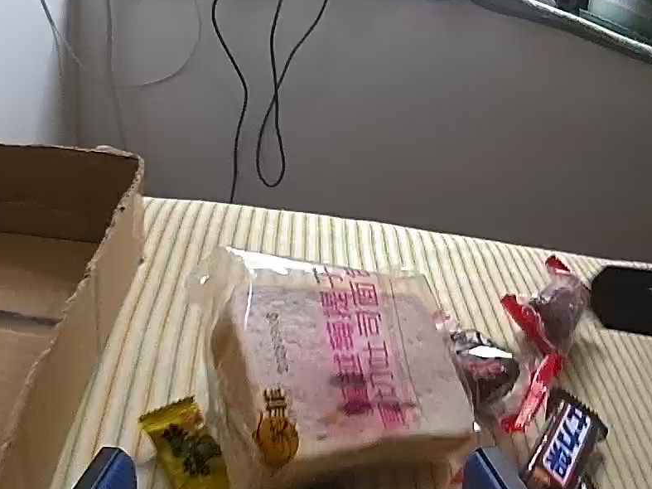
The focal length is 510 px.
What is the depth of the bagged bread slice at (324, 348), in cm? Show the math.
True span ≈ 8.2 cm
Edge pixels: (303, 262), (354, 469)
Span in the image = √((354 - 303)² + (469 - 262)²) = 213 px
Depth = focal length · true span / span in the image = 510 · 8.2 / 213 = 19.6 cm
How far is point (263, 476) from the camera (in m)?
0.164
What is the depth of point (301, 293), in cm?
19.5
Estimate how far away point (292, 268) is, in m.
0.200
